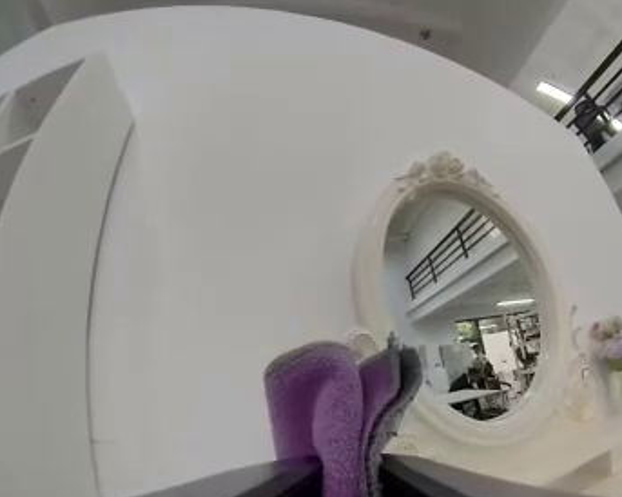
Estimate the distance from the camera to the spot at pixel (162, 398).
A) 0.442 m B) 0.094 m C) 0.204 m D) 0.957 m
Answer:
A) 0.442 m
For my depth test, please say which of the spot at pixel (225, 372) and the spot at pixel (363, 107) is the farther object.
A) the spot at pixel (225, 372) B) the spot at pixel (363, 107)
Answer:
B) the spot at pixel (363, 107)
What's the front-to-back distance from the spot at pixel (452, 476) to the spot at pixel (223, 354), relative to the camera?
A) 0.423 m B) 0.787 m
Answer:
A) 0.423 m
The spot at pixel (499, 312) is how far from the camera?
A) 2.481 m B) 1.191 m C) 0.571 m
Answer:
C) 0.571 m
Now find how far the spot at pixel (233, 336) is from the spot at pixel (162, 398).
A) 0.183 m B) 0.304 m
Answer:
A) 0.183 m
